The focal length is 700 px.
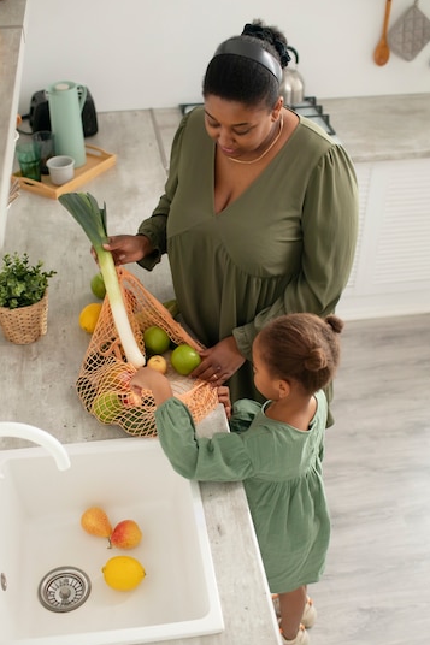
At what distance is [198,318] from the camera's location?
1.83m

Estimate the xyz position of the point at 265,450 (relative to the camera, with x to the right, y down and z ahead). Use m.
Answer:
(0.10, 0.25, 1.34)

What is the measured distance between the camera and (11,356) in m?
1.70

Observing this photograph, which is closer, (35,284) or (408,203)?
(35,284)

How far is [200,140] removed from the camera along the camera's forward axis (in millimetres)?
1621

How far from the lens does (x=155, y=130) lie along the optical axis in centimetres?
283

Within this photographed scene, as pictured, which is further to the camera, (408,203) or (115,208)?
(408,203)

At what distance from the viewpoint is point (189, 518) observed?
55.0 inches

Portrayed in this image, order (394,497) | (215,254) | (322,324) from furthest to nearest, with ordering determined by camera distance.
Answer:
(394,497) > (215,254) > (322,324)

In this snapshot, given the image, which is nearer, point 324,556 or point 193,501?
point 193,501

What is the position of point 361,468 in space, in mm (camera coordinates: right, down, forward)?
(563, 561, 2676)

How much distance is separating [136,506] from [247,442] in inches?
15.7

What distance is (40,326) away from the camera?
5.67 ft

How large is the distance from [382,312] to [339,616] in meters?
1.58

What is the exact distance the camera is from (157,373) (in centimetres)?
145

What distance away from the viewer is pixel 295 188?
149cm

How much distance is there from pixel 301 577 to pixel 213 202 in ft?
3.10

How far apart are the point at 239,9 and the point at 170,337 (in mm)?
1699

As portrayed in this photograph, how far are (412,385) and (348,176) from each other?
68.9 inches

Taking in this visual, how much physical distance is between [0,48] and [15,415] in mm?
757

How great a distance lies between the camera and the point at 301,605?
6.27 feet

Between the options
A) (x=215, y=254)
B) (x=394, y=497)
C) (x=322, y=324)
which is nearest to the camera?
(x=322, y=324)

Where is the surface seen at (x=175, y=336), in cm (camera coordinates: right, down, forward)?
(-10, 3, 172)
